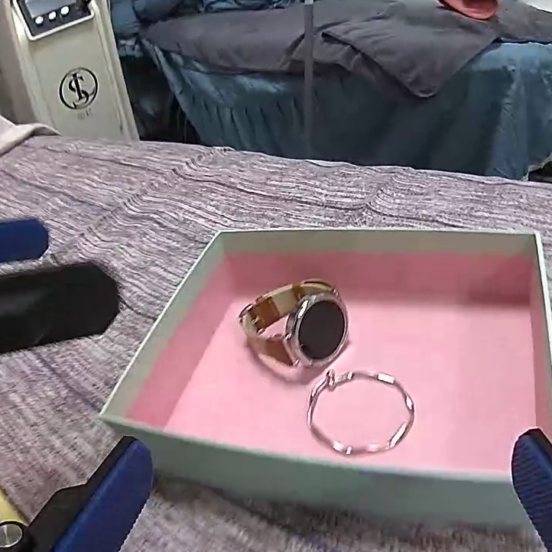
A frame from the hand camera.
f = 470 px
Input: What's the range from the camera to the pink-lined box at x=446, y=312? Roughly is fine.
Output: It's roughly 27 centimeters from the lens.
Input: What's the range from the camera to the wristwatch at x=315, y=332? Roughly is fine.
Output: It's roughly 25 centimeters from the lens.
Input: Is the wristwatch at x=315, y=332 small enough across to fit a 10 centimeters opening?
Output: yes
